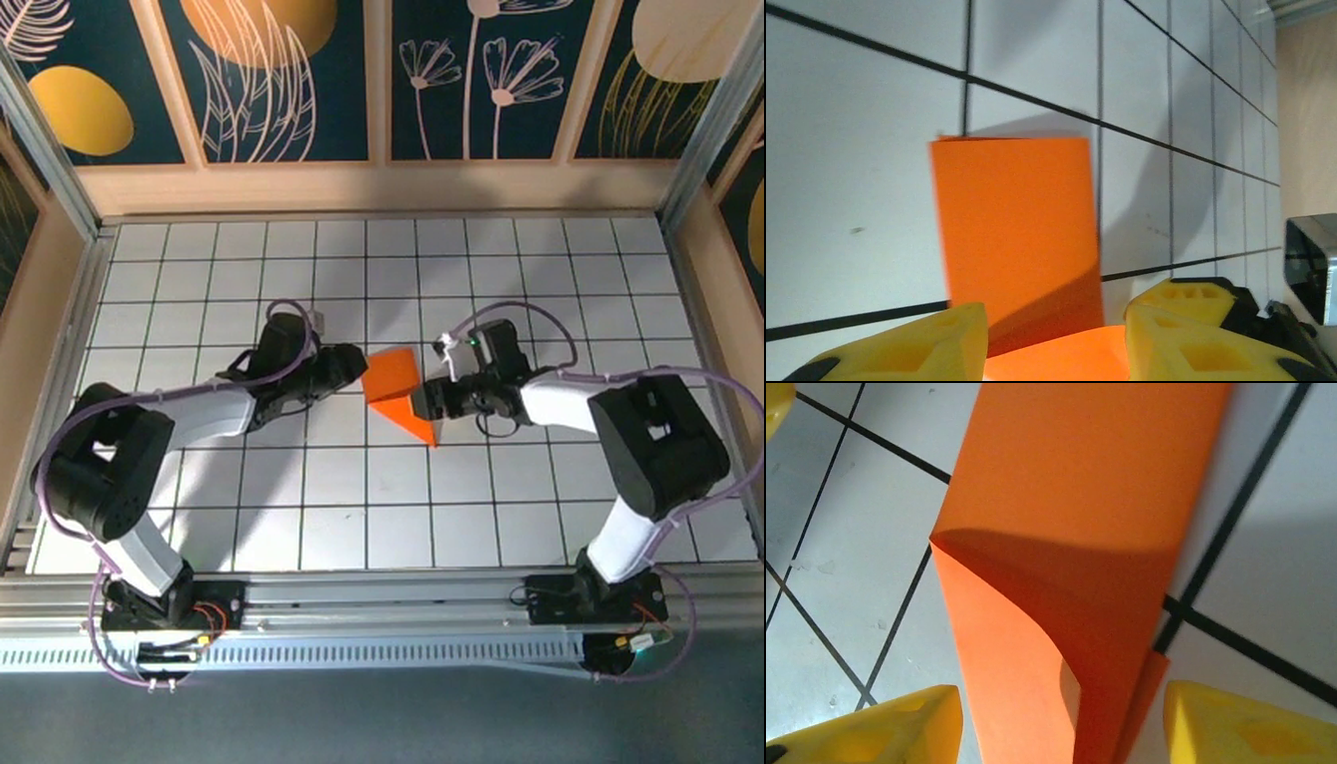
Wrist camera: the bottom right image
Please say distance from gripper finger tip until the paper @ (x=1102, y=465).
Around 2.8 inches to the paper @ (x=1102, y=465).
